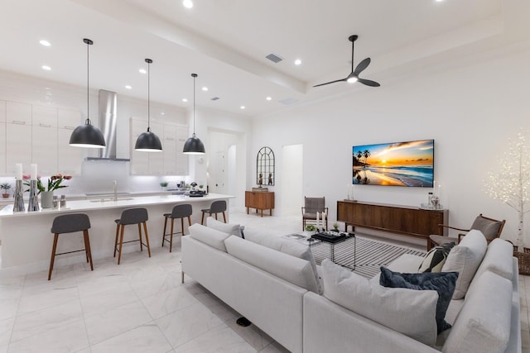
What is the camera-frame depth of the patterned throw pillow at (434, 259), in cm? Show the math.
Edges: (418, 271), (454, 242)
Real size across the view ~ 39.4 cm
Apparent size = sqrt((454 - 418)**2 + (271 - 242)**2) = 46 px
Focal length ~ 240 px
Distance = focal length * real size / apparent size = 240 * 39.4 / 46 = 205.6 cm
